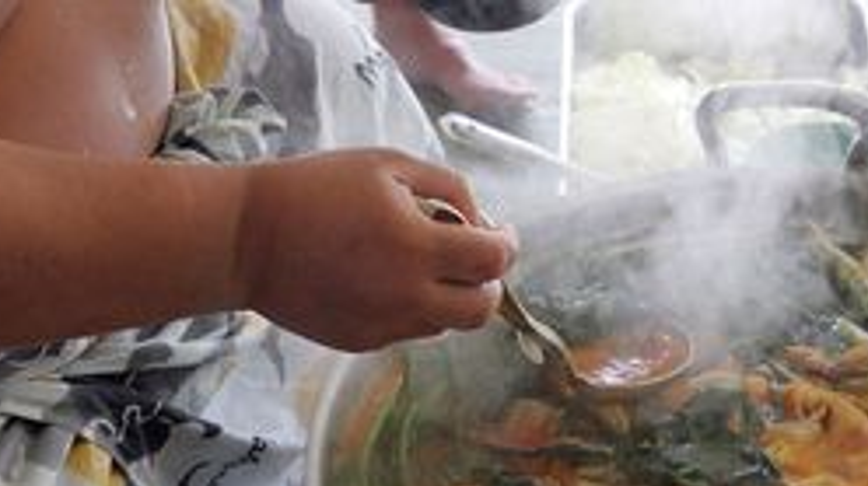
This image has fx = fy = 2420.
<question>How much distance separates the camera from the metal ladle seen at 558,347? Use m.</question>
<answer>1.41 m</answer>
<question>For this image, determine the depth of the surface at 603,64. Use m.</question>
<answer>2.13 m</answer>
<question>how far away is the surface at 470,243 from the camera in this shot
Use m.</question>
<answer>1.25 m</answer>
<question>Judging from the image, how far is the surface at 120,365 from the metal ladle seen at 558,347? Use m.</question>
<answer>0.27 m</answer>
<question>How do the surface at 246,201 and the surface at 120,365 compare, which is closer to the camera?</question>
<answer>The surface at 246,201</answer>
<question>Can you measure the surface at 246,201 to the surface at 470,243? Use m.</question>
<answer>0.12 m</answer>
